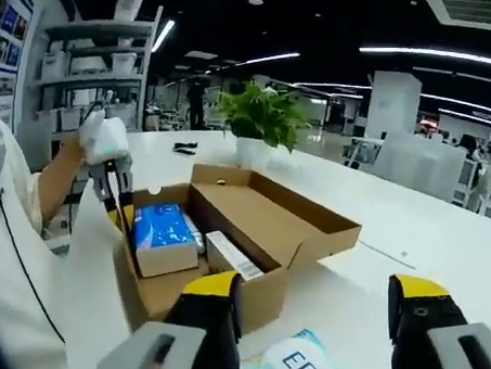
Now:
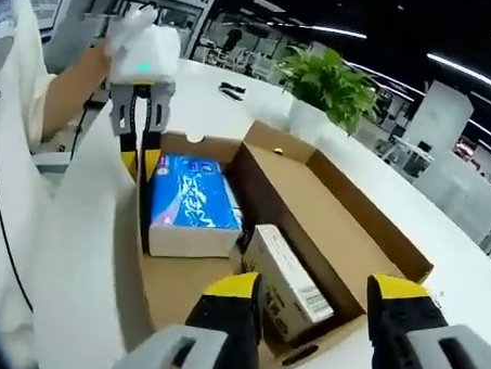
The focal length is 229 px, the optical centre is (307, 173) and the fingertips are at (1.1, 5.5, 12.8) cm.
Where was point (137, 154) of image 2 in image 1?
[118, 212]
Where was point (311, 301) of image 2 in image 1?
[246, 270]
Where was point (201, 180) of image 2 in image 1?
[165, 219]
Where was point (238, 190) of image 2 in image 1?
[196, 220]
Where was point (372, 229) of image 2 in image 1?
[308, 217]
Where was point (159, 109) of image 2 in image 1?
[125, 175]
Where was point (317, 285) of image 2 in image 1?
[251, 260]
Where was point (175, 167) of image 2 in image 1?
[146, 214]
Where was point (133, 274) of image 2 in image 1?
[136, 298]
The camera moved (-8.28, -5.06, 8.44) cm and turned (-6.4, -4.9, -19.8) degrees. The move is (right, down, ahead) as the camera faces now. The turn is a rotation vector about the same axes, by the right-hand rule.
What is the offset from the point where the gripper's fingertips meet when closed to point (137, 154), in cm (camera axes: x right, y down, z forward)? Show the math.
Match in image 1: (118, 212)
Lens distortion: too large to triangulate
Estimated depth ≈ 21.5 cm
Right of the camera ≈ -20.2 cm
Down from the camera ≈ -2.3 cm
Offset = (right, down, depth) − fingertips = (-20.2, -2.3, 21.5) − (1.1, 5.5, 12.8) = (-21.3, -7.8, 8.7) cm
Between the fingers? no
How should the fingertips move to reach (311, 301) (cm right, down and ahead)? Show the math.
Match in image 1: (246, 270)
Lens distortion: too large to triangulate
Estimated depth ≈ 17.8 cm
Right of the camera ≈ 0.4 cm
Down from the camera ≈ 11.2 cm
Offset = (right, down, depth) − fingertips = (0.4, 11.2, 17.8) − (1.1, 5.5, 12.8) = (-0.7, 5.7, 5.0) cm
Between the fingers? no
